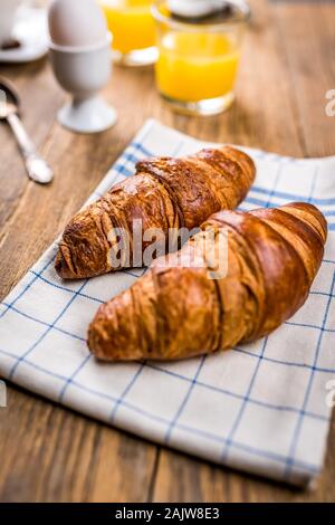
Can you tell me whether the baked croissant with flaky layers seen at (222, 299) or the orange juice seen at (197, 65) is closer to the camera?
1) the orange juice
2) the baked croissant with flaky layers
2
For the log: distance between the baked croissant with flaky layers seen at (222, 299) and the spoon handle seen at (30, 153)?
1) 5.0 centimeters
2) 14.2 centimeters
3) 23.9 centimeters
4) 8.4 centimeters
3
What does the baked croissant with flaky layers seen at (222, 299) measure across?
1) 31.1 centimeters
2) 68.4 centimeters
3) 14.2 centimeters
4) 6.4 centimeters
4
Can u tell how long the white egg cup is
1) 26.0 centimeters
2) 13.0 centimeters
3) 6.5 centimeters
3
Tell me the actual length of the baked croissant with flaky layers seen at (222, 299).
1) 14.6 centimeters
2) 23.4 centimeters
1
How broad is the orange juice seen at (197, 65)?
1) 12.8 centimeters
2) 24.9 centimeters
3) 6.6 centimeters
3
